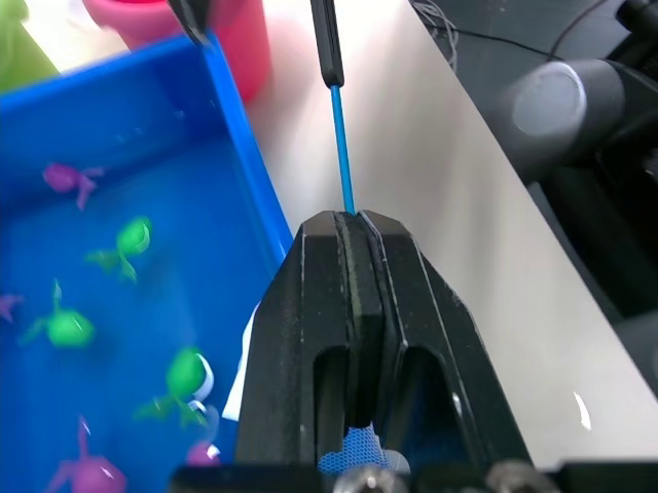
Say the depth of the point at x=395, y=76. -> ~32.0 centimeters
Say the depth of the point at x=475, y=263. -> ~23.6 centimeters
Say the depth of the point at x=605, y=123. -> ~34.7 centimeters
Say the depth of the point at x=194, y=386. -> ~19.9 centimeters
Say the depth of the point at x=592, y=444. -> ~18.4 centimeters
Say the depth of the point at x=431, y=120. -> ~29.4 centimeters
